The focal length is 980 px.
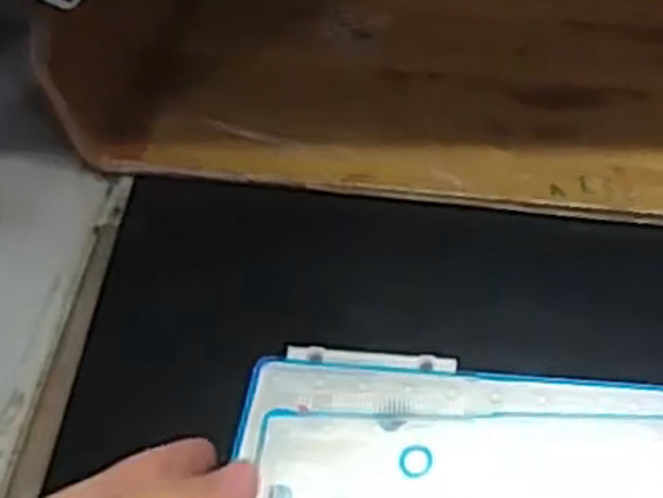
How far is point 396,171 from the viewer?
0.462 m

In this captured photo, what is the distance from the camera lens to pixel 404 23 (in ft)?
1.677

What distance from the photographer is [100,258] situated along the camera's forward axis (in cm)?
48.5

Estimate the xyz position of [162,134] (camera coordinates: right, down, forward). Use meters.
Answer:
(-0.083, -0.059, 0.504)

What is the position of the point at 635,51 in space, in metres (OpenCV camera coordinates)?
(0.160, -0.104, 0.494)

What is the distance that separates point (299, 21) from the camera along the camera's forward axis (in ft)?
1.700

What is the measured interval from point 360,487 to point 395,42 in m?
0.247

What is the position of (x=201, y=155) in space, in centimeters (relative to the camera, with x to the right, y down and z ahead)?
(-6.3, -4.7, 49.3)

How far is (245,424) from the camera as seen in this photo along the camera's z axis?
14.77 inches

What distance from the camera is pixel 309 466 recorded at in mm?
361

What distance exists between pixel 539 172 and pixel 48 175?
0.246 m

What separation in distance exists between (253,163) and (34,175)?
0.366 ft

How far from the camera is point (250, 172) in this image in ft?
1.567

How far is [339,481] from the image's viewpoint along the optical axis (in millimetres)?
358

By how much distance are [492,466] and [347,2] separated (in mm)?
270

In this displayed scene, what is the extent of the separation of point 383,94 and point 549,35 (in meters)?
0.096

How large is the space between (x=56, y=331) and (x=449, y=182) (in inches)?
7.49

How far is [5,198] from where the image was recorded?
50.5 centimetres
